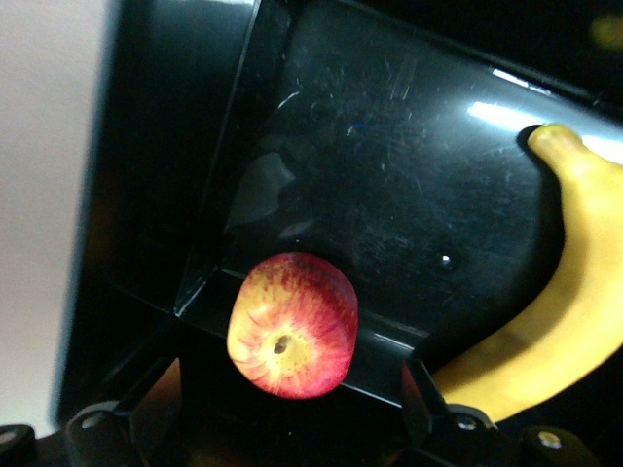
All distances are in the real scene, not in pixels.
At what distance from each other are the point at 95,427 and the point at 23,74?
0.22 m

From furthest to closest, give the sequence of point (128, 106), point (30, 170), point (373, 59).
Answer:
1. point (30, 170)
2. point (373, 59)
3. point (128, 106)

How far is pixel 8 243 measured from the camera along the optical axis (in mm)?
264

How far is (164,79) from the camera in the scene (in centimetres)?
14.5

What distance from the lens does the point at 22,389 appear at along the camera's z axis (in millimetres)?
308

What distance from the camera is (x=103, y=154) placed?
0.13 meters

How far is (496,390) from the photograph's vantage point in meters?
0.20

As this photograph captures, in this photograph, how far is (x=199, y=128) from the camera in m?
0.19

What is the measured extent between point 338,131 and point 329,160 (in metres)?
0.02

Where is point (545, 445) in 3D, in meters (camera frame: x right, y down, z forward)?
(0.058, 0.052, 0.094)

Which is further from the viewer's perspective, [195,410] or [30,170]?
[30,170]

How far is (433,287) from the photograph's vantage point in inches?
9.02

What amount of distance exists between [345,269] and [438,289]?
5.8cm

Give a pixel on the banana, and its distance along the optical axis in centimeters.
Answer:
(555, 321), 19.4 centimeters

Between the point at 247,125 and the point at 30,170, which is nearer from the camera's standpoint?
the point at 247,125

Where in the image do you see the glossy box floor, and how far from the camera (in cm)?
(389, 145), 20.7 cm

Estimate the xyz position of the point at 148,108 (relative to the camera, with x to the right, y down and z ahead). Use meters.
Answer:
(-0.063, -0.049, 0.143)

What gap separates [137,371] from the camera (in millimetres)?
213

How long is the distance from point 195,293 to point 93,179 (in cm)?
13.5
